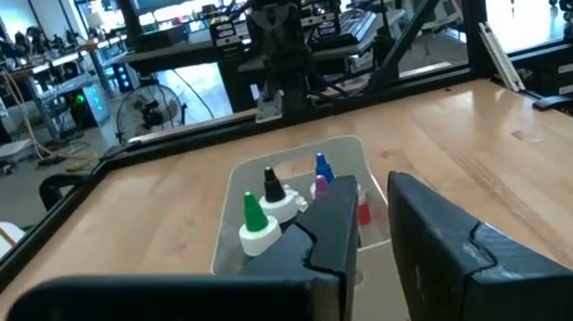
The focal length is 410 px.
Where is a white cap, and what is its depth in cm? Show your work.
Pixel: (256, 241)
Edges: (240, 243), (280, 230)
Apparent size = √((280 − 240)² + (243 − 230)²) = 42 px
Actual size ≈ 2.7 cm
Depth = focal length × actual size ÷ apparent size = 410 × 2.7 ÷ 42 = 26.4 cm
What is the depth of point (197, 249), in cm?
45.0
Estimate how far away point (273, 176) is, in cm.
30.9
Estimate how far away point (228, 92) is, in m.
1.172
